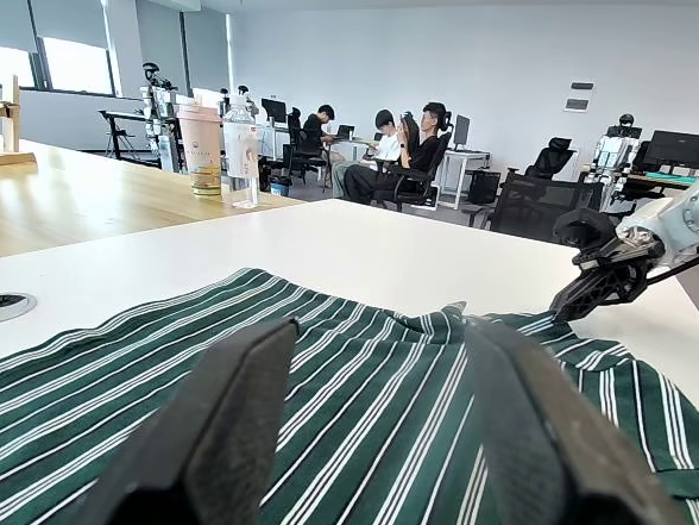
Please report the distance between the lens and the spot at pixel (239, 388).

Estimated at 6.6 cm.

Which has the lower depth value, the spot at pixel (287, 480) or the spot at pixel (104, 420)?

That's the spot at pixel (287, 480).

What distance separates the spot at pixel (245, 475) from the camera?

Roughly 6.7 cm.

